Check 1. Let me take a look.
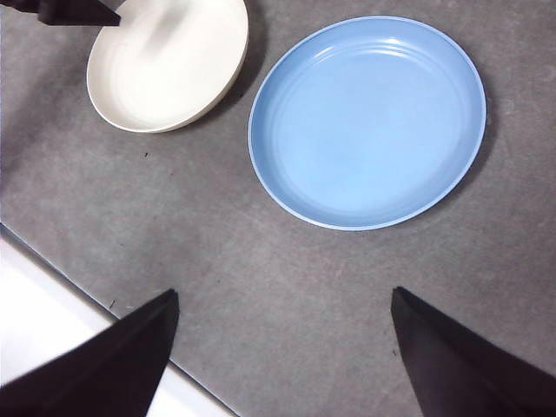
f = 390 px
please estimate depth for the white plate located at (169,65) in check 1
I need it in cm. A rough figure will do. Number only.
44
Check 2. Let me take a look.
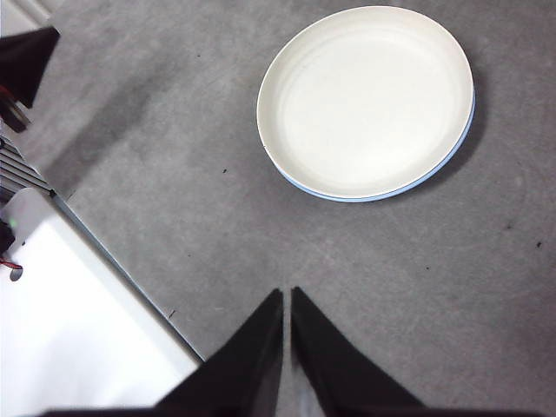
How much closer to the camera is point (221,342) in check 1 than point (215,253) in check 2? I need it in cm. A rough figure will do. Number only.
5
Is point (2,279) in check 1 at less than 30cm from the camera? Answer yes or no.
no
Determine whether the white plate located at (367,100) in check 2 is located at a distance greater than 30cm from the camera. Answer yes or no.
yes
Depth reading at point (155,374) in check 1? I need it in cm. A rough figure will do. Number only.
10
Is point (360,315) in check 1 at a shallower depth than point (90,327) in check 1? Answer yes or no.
yes
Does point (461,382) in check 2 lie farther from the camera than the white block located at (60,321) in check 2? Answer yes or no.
no
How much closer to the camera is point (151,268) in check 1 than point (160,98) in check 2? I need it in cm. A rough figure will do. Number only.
12
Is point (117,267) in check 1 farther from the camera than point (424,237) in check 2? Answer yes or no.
yes
